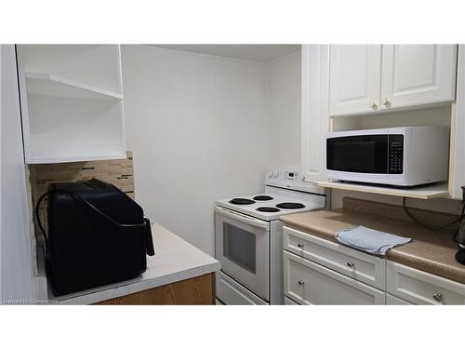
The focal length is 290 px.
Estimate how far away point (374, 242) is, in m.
1.512
